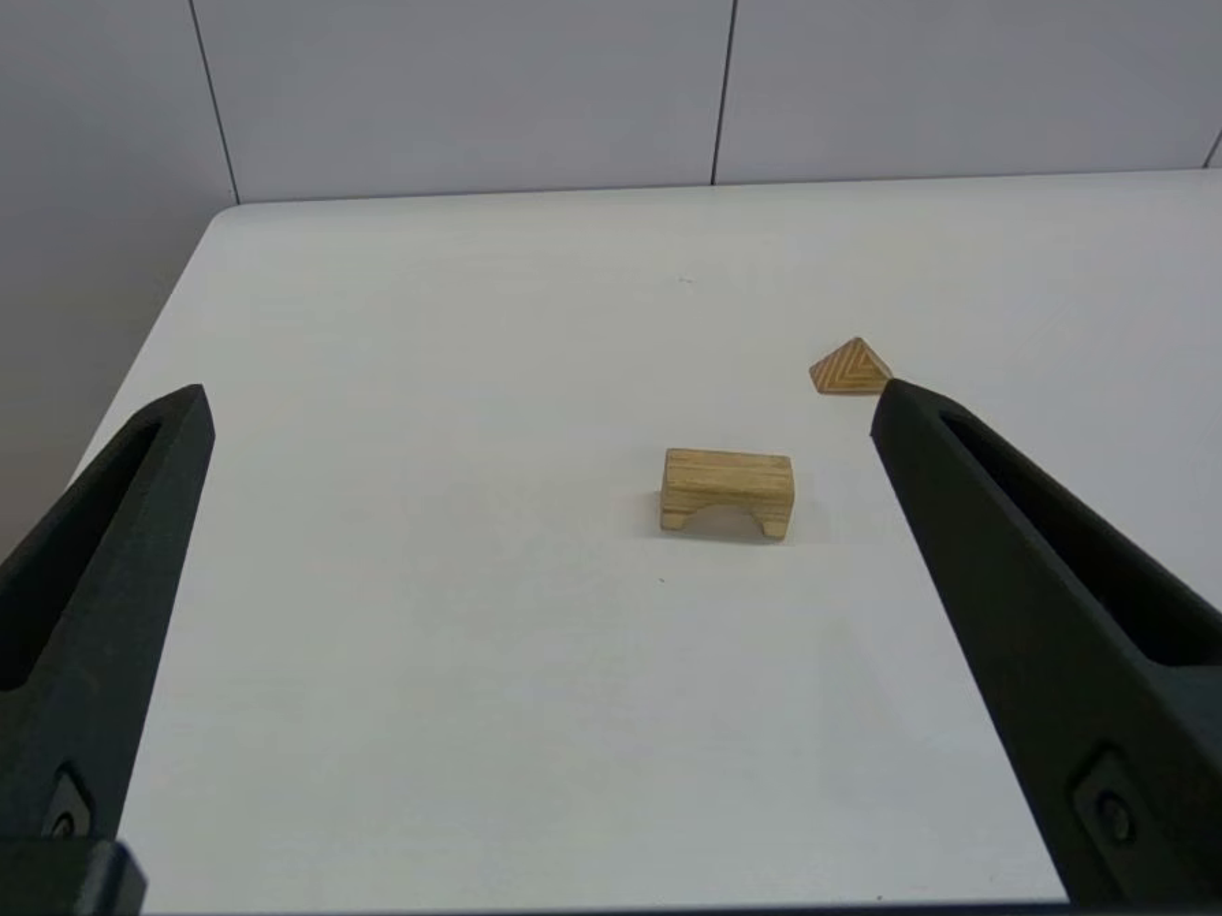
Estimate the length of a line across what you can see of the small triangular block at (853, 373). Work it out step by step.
Actual size ≈ 3.7 cm
Endpoints: (823, 394), (878, 356)
Apparent size = sqrt((878 - 823)^2 + (394 - 356)^2) = 67 px
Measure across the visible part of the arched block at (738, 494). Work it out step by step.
Actual size ≈ 6.1 cm
Endpoints: (661, 487), (793, 499)
Apparent size = sqrt((793 - 661)^2 + (499 - 487)^2) = 133 px
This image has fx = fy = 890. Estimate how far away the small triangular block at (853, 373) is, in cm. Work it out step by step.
Depth = focal length * actual size / apparent size = 890 * 3.7 / 67 = 49.1 cm
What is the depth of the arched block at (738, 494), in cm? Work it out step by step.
Depth = focal length * actual size / apparent size = 890 * 6.1 / 133 = 40.8 cm
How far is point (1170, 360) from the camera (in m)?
0.520
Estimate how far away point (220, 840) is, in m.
0.326
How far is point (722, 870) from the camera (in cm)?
31.2
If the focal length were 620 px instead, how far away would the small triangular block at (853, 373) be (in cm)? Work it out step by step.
Depth = focal length * actual size / apparent size = 620 * 3.7 / 67 = 34.2 cm
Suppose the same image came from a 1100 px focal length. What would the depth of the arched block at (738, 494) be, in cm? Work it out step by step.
Depth = focal length * actual size / apparent size = 1100 * 6.1 / 133 = 50.5 cm
